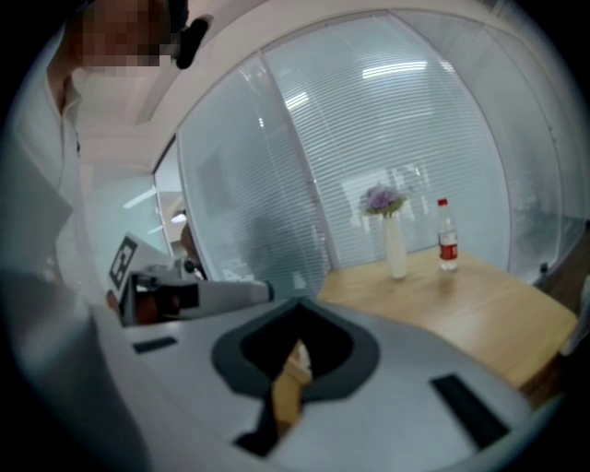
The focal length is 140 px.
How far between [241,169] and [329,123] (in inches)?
22.94

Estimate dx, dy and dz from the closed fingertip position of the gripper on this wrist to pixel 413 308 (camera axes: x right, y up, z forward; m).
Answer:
(0.297, -0.135, 0.152)

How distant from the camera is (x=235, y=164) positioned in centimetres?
81.6

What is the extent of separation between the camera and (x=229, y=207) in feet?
2.940

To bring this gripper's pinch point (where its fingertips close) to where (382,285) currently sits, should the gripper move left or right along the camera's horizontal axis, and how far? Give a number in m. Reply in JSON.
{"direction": "right", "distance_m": 0.298}

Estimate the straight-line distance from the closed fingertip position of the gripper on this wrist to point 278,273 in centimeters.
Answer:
76.8

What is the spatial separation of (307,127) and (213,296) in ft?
2.646

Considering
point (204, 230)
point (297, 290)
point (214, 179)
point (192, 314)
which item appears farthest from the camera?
point (204, 230)

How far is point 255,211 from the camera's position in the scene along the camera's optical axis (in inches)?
32.18

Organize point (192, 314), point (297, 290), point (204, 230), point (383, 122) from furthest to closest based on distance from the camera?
point (204, 230), point (297, 290), point (383, 122), point (192, 314)

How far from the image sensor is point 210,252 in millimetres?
1071

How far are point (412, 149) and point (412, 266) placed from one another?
52.3 cm

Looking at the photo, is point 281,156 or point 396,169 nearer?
point 396,169

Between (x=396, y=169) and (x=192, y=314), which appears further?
(x=396, y=169)

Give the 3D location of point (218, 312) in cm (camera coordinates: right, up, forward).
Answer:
(-5.9, -6.0, 8.8)

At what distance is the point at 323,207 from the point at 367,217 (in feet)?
0.708

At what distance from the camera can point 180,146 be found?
1.036 meters

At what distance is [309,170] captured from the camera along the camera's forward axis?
65.4 centimetres

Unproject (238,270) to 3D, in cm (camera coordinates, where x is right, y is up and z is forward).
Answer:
(-43.8, -28.5, 98.0)

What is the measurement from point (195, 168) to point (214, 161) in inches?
10.56

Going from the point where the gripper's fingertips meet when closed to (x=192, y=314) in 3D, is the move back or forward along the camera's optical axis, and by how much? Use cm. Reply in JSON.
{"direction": "back", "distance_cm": 2.5}

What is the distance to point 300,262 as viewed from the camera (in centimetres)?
77.2

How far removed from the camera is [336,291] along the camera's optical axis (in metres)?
0.480

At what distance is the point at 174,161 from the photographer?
4.665 feet

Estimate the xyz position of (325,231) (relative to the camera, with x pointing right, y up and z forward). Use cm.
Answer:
(14.5, 0.5, 67.3)

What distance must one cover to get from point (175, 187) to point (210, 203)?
1.674 meters
